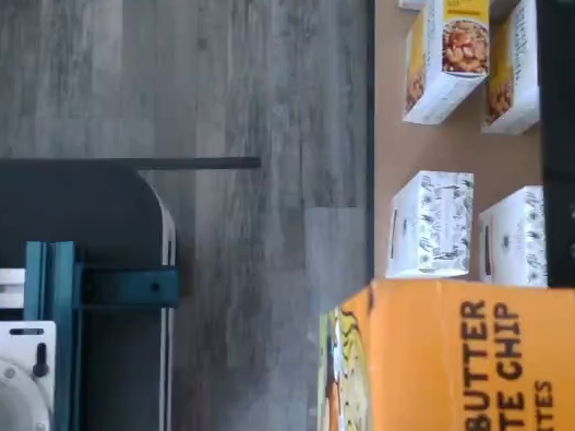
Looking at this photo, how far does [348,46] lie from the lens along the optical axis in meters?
1.087

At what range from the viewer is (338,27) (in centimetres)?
109.2

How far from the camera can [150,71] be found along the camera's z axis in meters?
1.071

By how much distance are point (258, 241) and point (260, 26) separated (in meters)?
0.354

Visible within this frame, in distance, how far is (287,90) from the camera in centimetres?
107.1

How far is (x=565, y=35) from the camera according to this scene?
1.163 feet

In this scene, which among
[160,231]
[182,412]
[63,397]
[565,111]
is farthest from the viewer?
[182,412]

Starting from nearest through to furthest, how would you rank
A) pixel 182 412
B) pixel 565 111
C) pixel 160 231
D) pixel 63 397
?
pixel 565 111 → pixel 63 397 → pixel 160 231 → pixel 182 412

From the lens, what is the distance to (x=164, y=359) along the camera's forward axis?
688mm

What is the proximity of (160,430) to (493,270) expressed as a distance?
1.645ft

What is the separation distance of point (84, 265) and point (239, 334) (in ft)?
1.326

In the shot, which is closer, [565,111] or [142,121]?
[565,111]

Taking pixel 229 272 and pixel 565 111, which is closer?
pixel 565 111

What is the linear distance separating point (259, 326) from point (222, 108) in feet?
1.156

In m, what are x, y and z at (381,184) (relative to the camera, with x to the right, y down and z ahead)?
(0.140, -0.045, 0.976)

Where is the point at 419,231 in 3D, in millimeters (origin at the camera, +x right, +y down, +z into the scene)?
(157, 19, 777)

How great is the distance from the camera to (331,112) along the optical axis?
1.067 meters

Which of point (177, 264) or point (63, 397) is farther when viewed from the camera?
point (177, 264)

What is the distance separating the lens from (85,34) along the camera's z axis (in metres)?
1.081

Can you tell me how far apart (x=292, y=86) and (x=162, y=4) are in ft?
0.827

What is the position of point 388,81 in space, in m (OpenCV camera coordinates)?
(0.154, -0.203, 1.000)

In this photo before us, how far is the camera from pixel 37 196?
2.282ft

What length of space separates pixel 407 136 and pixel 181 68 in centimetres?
38.0
